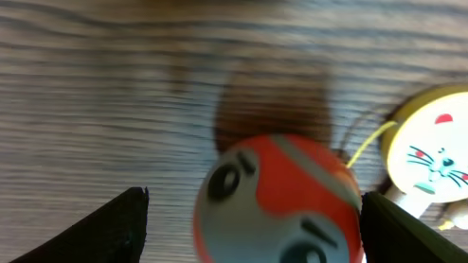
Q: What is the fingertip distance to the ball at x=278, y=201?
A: 13 millimeters
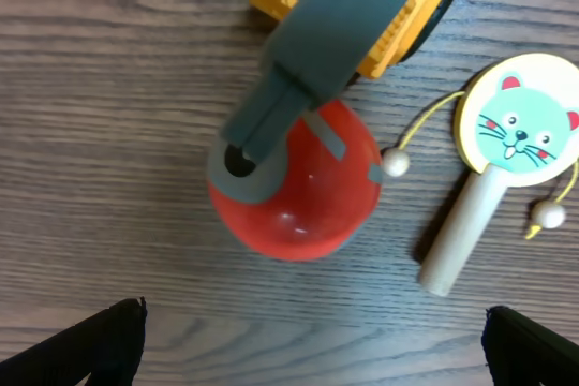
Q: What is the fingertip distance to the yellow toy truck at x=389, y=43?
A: 76 millimeters
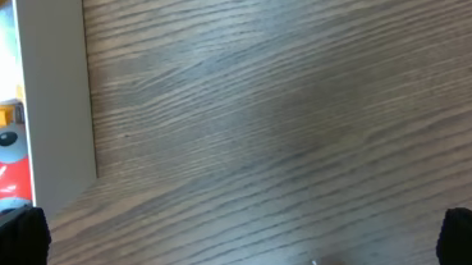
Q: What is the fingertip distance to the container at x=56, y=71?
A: 232 millimeters
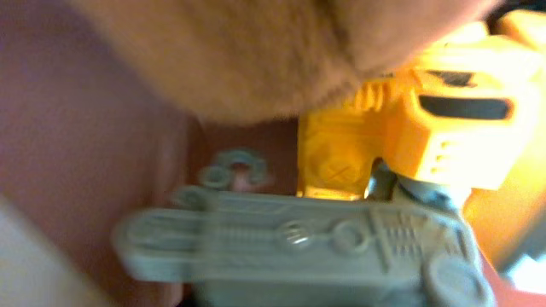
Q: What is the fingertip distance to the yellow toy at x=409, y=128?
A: 60 millimeters
